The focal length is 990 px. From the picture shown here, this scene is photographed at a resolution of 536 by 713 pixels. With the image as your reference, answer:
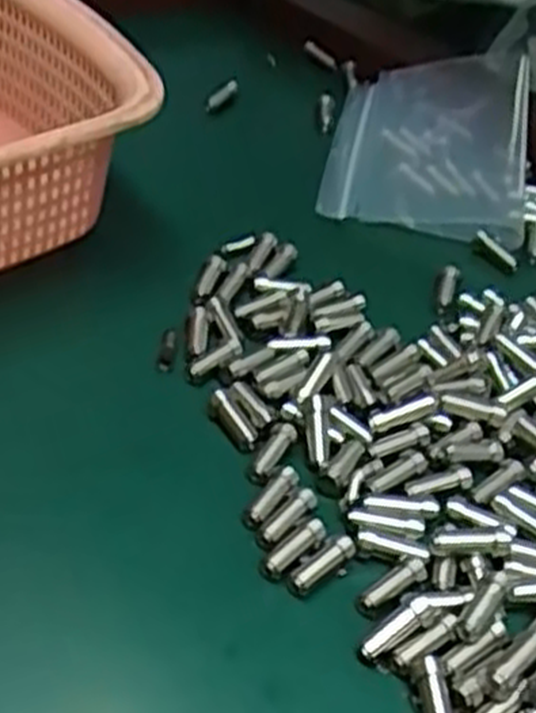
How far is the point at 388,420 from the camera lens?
15.41 inches

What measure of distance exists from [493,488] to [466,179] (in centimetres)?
23.5

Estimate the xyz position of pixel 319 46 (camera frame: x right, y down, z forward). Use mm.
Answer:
(31, -187, 636)

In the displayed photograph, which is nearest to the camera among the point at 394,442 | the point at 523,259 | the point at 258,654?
the point at 258,654

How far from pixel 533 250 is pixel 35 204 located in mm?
247

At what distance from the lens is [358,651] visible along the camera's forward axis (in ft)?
1.021

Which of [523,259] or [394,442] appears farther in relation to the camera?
[523,259]

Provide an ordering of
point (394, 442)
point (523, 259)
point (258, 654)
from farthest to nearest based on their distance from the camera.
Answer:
point (523, 259), point (394, 442), point (258, 654)

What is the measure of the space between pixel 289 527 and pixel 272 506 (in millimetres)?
12

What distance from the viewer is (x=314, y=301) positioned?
445 mm

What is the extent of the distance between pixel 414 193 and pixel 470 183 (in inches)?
1.53

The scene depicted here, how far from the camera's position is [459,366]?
41.5 centimetres

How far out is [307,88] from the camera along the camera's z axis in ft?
2.036

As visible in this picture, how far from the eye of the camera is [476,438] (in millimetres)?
391

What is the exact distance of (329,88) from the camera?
60.6 cm

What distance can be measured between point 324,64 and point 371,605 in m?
0.403

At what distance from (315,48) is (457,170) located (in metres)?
0.136

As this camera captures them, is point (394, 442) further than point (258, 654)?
Yes

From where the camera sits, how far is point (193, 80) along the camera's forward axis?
60.0 cm

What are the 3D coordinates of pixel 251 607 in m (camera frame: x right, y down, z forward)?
(-0.005, 0.084, 0.323)

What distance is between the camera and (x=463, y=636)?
0.311 meters

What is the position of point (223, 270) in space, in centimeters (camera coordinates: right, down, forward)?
(-2.1, -3.8, 45.9)

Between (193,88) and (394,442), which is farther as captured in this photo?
(193,88)
